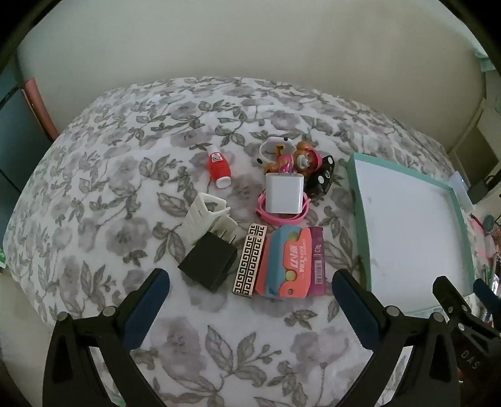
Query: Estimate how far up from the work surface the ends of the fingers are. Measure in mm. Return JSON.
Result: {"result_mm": 73}
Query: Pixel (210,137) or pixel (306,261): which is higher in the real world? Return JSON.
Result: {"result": "pixel (306,261)"}
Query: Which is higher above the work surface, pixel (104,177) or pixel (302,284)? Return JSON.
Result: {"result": "pixel (302,284)"}
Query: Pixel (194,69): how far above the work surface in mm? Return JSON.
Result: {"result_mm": 18}
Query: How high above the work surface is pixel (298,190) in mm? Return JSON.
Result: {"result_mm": 39}
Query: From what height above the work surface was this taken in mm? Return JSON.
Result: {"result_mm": 204}
